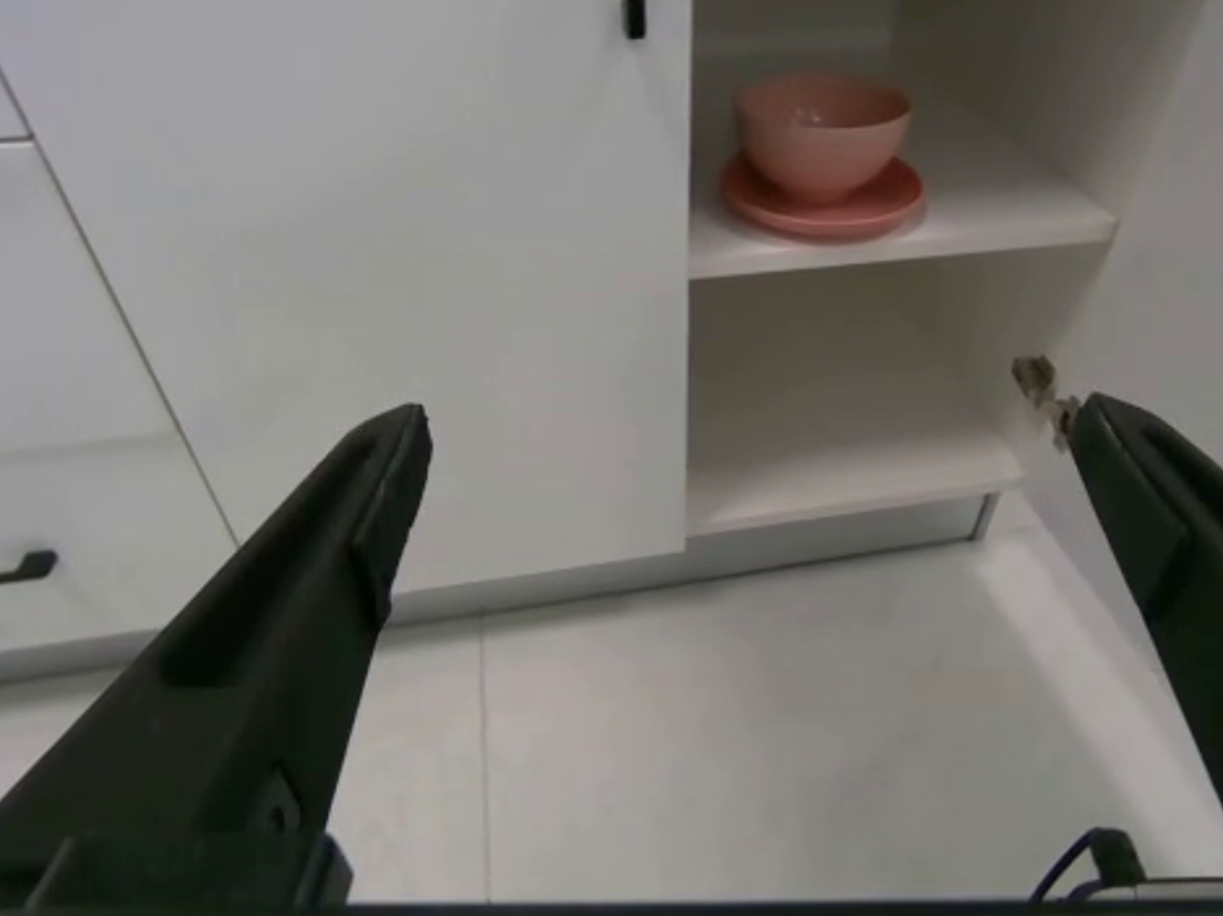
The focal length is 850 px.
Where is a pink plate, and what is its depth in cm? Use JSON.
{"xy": [882, 204], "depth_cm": 69.8}
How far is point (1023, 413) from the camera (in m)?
0.89
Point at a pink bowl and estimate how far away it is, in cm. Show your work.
Pixel: (812, 152)
Opposite edges: (741, 138), (903, 138)
Size in the image = 903 − 741 = 162 px
Physical size ≈ 13.0 cm
Distance = focal length × physical size ÷ size in the image = 850 × 13.0 ÷ 162 = 68.2 cm
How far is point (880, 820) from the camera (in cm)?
75.0
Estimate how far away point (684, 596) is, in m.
0.92
